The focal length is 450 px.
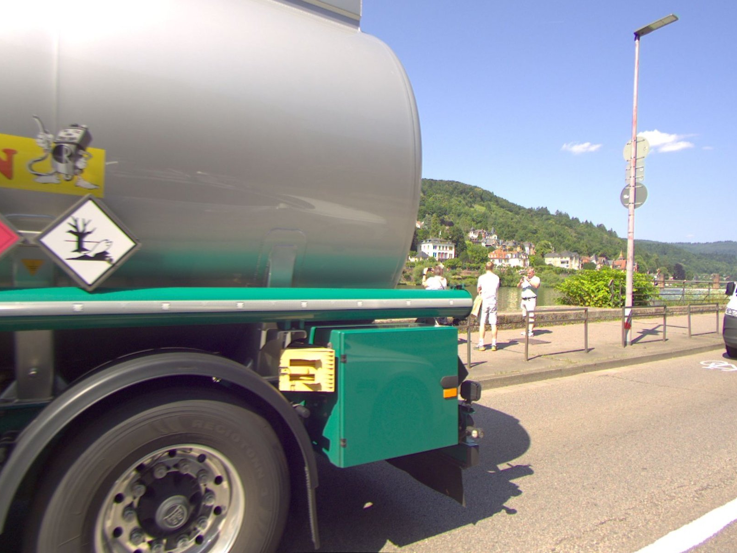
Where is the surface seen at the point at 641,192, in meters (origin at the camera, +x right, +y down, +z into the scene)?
(6.23, -1.84, 10.69)

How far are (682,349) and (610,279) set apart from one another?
10.9 metres

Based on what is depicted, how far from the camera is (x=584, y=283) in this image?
70.2ft

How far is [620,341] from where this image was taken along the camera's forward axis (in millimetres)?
10570

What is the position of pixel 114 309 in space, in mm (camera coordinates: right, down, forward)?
(-989, 125, 1723)

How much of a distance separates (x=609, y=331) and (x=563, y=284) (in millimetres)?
9308

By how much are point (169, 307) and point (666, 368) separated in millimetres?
9032

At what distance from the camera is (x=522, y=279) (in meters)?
12.1

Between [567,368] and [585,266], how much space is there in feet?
51.7

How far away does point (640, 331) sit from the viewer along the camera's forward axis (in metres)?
12.7

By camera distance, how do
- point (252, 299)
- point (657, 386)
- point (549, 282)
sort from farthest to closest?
point (549, 282)
point (657, 386)
point (252, 299)

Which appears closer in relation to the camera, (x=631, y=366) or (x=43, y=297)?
(x=43, y=297)

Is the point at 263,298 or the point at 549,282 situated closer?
the point at 263,298

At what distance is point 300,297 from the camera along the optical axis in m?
2.17

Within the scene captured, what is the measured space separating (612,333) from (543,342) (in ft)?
10.3

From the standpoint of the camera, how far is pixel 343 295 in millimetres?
2307

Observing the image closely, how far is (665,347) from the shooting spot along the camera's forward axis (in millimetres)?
10268

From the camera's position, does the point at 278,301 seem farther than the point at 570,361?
No

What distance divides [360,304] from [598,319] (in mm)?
15058

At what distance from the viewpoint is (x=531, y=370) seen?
7622mm

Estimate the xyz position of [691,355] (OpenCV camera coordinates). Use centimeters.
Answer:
(674, 158, 980)

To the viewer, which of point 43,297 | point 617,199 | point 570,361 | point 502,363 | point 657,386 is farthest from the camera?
point 617,199

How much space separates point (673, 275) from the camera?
816 inches
